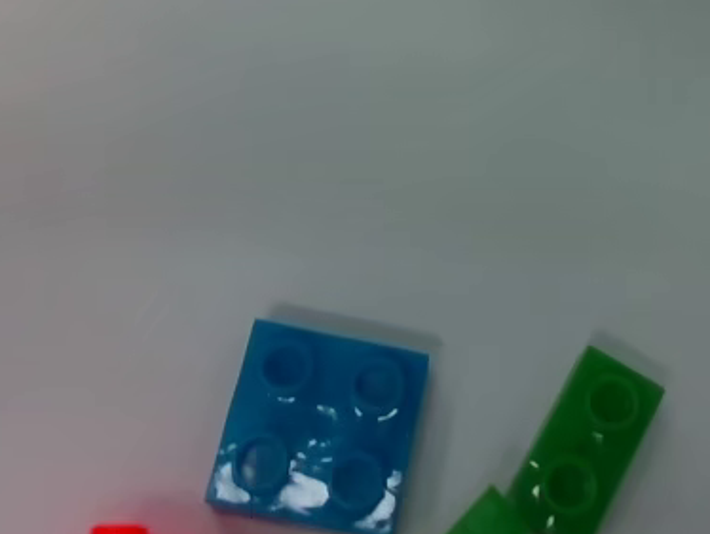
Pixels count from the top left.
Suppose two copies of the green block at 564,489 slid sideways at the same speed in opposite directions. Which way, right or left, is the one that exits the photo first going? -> right
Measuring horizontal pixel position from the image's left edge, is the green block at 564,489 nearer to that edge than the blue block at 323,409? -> no
